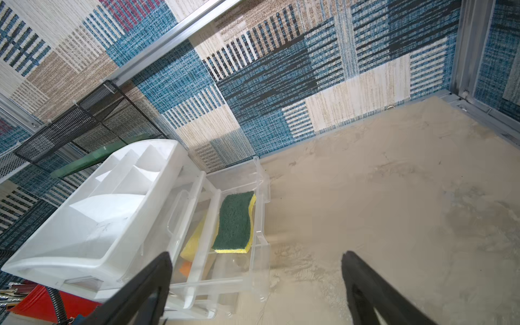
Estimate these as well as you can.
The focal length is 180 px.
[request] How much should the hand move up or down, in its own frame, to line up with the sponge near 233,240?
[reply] 17.1 centimetres down
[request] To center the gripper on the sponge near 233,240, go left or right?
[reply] left
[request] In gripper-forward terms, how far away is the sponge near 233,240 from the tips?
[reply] about 16.4 centimetres
